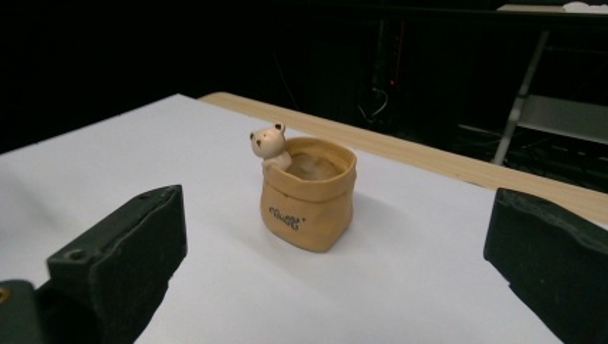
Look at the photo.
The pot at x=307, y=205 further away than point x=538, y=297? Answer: Yep.
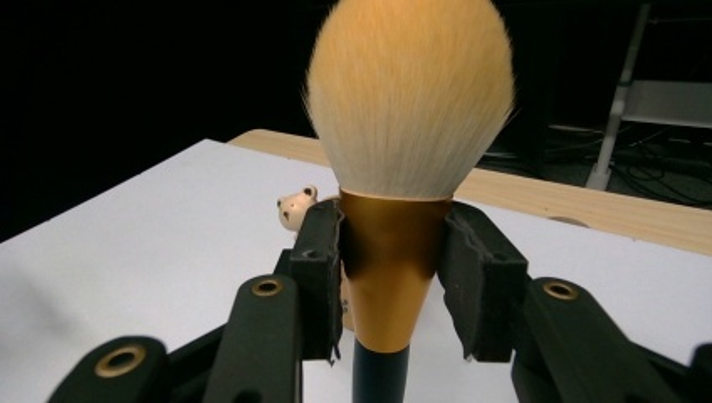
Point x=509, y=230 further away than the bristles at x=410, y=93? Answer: Yep.
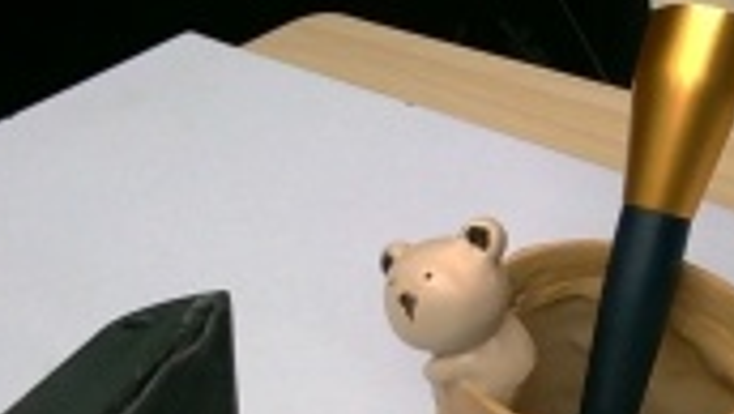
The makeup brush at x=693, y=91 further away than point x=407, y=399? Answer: Nope.
